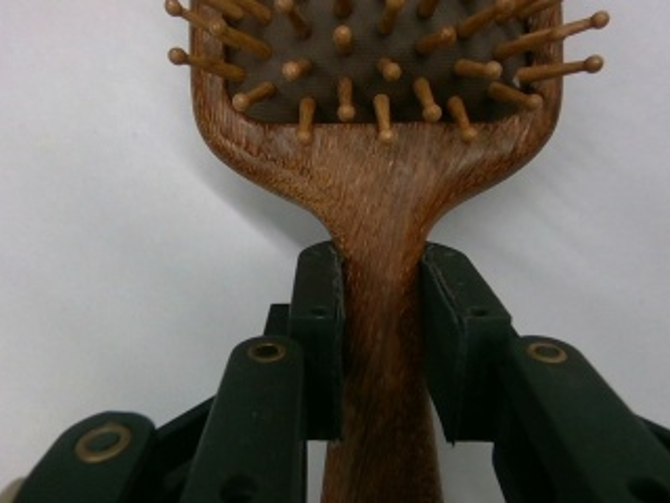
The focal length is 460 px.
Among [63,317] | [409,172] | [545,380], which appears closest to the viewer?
[545,380]

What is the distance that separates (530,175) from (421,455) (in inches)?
3.38

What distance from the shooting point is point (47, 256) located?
126mm

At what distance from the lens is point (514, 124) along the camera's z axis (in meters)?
0.091

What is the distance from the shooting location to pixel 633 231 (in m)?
0.129

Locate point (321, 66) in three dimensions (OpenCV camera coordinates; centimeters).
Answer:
(-0.3, -3.6, 8.7)

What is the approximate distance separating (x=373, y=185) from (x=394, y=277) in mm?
19

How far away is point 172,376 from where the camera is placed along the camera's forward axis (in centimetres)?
12.6

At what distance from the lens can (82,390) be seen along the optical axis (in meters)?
0.124

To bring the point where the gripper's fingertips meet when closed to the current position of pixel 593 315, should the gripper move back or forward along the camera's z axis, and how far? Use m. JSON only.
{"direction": "forward", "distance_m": 0.018}

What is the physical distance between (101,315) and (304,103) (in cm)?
8.4

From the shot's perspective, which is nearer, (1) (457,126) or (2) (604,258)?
(1) (457,126)

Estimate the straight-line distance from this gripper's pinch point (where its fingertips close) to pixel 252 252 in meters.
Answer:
0.038

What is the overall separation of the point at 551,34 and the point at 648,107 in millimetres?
65

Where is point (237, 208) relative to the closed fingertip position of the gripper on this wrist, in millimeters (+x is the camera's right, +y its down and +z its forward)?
(-37, -19, 17)

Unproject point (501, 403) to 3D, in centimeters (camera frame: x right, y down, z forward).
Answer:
(2.6, 2.4, 7.1)

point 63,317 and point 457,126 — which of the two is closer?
point 457,126

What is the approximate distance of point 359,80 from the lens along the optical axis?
88 mm

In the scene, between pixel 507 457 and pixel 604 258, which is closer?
pixel 507 457

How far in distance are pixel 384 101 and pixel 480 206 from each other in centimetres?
5.9

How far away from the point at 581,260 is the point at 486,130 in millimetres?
62

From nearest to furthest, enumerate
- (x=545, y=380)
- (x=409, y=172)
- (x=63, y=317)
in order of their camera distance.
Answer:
(x=545, y=380) < (x=409, y=172) < (x=63, y=317)

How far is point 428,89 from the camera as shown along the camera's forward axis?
3.36 inches

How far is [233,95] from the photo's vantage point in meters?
0.091

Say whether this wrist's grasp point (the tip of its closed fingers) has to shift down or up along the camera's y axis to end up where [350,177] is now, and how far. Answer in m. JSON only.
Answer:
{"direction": "up", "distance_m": 0.021}

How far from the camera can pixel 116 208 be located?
12.8 centimetres

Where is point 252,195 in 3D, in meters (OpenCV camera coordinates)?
(-0.023, -0.016, 0.130)
